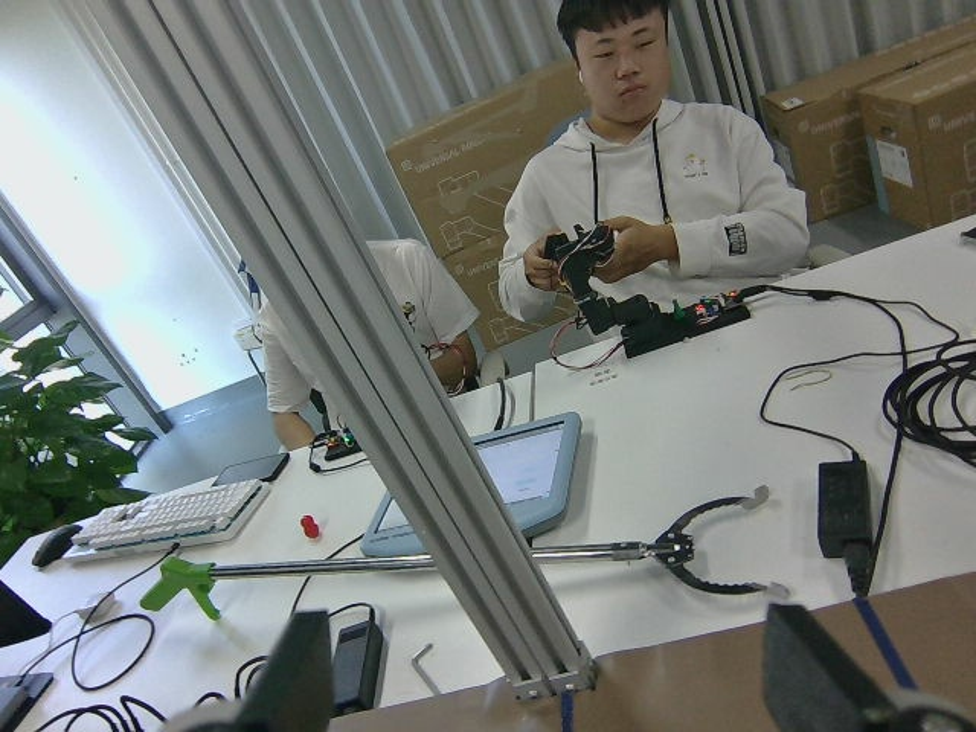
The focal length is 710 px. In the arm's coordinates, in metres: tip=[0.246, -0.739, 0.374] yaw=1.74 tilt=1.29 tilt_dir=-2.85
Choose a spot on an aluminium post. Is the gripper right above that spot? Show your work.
Aluminium post: pixel (382, 382)
Spot straight below the gripper: below the picture
Offset right in the picture ≈ -0.098 m
Offset up in the picture ≈ 0.270 m
Picture right, in the arm's axes = (cos(yaw), sin(yaw)) = (cos(1.74), sin(1.74)) = (-0.168, 0.986)
Picture up, in the arm's axes = (-sin(yaw), cos(yaw)) = (-0.986, -0.168)
Move = offset right * picture right + offset up * picture up = -0.098 * (-0.168, 0.986) + 0.270 * (-0.986, -0.168) = (-0.250, -0.142) m
Target = tip + move = (0.246, -0.739) + (-0.250, -0.142) = (-0.004, -0.881) m
Distance to move = sqrt((-0.250)^2 + (-0.142)^2) = 0.288 m
Lined up (within 0.02 m)? 0.288 >= 0.02, so no
